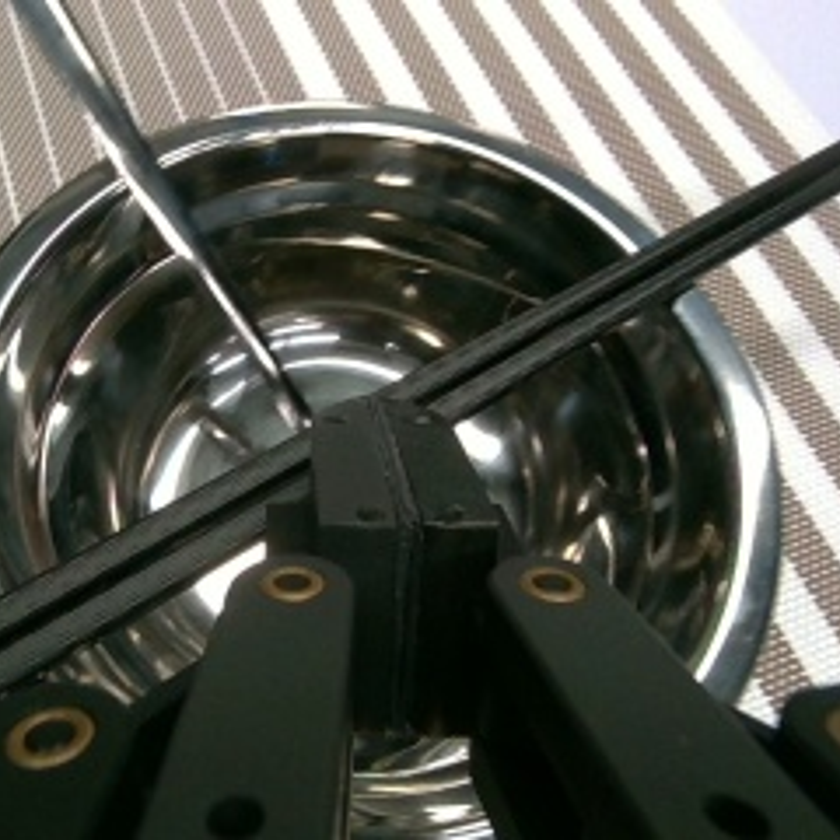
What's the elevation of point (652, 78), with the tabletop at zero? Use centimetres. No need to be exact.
0 centimeters
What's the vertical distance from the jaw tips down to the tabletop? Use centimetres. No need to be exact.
6 centimeters
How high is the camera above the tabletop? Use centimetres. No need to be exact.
16 centimeters
